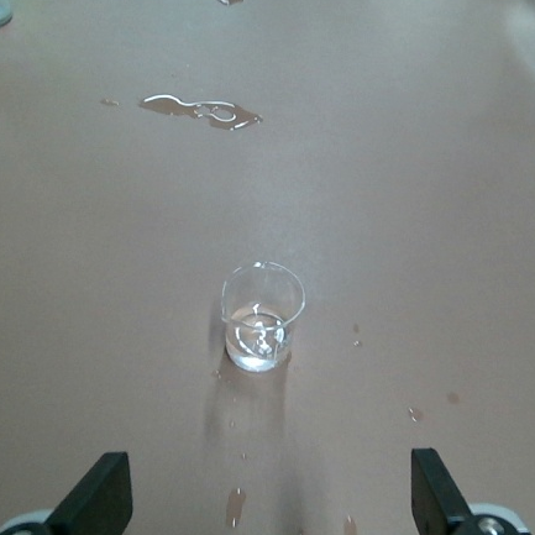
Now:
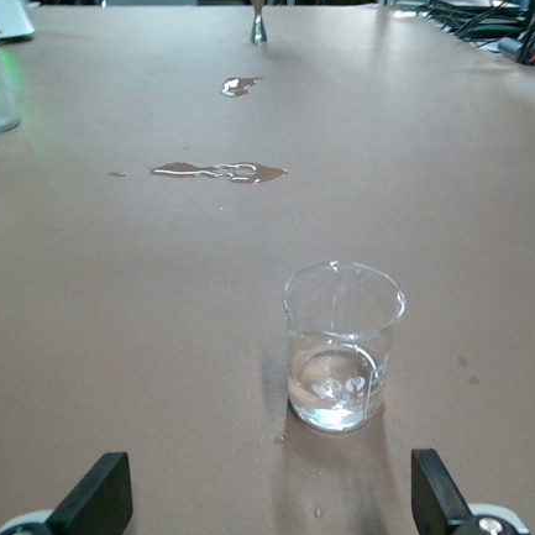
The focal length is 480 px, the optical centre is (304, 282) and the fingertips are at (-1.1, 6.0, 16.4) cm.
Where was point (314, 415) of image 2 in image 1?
[240, 361]
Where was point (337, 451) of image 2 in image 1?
[252, 385]
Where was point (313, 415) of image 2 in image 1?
[239, 361]
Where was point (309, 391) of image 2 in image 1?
[238, 345]
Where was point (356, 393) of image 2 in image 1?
[270, 350]
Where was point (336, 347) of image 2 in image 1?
[260, 318]
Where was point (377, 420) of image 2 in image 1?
[283, 366]
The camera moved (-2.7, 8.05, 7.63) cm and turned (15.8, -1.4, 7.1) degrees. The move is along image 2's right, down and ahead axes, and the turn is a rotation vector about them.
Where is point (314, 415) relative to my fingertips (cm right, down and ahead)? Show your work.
In image 1: (240, 361)
Lens distortion: small
Corrected for the turn = (240, 361) rotated by (-15.8, 1.4, -7.1) degrees = (266, 514)
Shift in y = 514 - 415 = 99 px
Pixels from centre = 514 - 282 = 232 px
Depth = (focal length × move down - pixels from centre × move ahead) / shift = (480 × 8.05 - 232 × 7.63) / 99 = (3864 - 1770.16) / 99 = 2093.84 / 99 = 21.1 cm
Right of the camera = (x - centre x) × depth / focal length = (314 - 304) × 21.1 / 480 = 0.4 cm
Down from the camera = (y - centre y) × depth / focal length = (415 - 282) × 21.1 / 480 = 5.8 cm
Offset = (right, down, depth) - fingertips = (0.4, 5.8, 21.1) - (-1.1, 6.0, 16.4) = (1.5, -0.2, 4.7) cm
Between the fingers? no
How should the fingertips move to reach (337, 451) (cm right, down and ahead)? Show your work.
In image 1: (252, 385)
Lens distortion: small
Corrected for the turn = (252, 385) rotated by (-15.8, 1.4, -7.1) degrees = (282, 541)
Shift in y = 541 - 451 = 90 px
Pixels from centre = 541 - 282 = 259 px
Depth = (focal length × move down - pixels from centre × move ahead) / shift = (480 × 8.05 - 259 × 7.63) / 90 = (3864 - 1976.17) / 90 = 1887.83 / 90 = 21.0 cm
Right of the camera = (x - centre x) × depth / focal length = (337 - 304) × 21.0 / 480 = 1.4 cm
Down from the camera = (y - centre y) × depth / focal length = (451 - 282) × 21.0 / 480 = 7.4 cm
Offset = (right, down, depth) - fingertips = (1.4, 7.4, 21.0) - (-1.1, 6.0, 16.4) = (2.5, 1.4, 4.6) cm
Between the fingers? no
